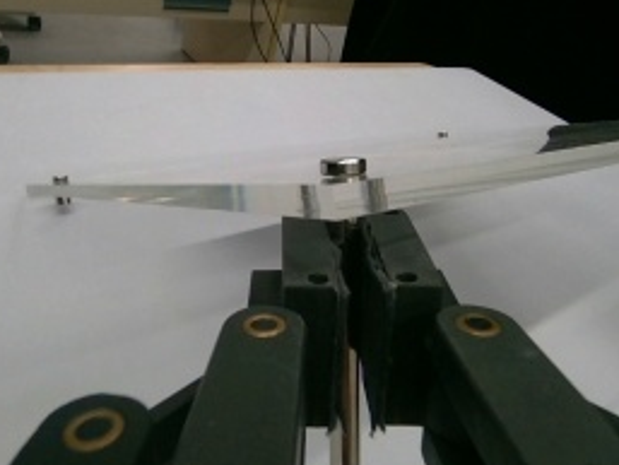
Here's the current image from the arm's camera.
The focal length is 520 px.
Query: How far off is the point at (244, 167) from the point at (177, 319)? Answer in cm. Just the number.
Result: 14.0
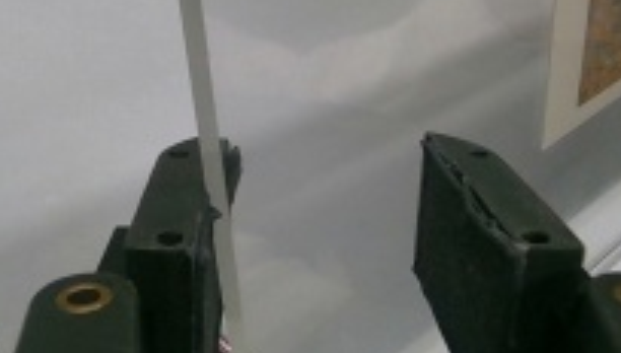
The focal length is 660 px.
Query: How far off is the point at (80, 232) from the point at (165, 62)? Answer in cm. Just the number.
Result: 6.8
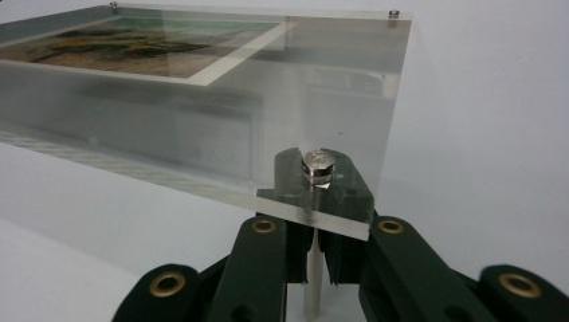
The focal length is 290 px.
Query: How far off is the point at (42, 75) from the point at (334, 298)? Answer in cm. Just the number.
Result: 15.8
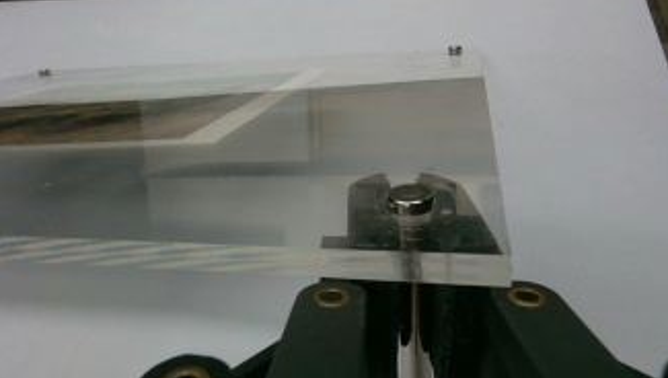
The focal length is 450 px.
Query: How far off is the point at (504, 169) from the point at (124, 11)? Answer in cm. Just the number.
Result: 42.4
